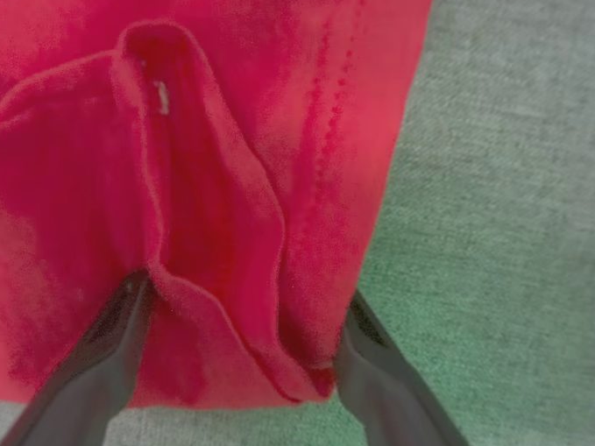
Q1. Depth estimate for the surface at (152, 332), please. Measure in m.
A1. 0.093 m.

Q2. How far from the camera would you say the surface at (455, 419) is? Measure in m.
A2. 0.106 m.

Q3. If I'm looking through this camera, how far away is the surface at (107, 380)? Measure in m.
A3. 0.072 m.

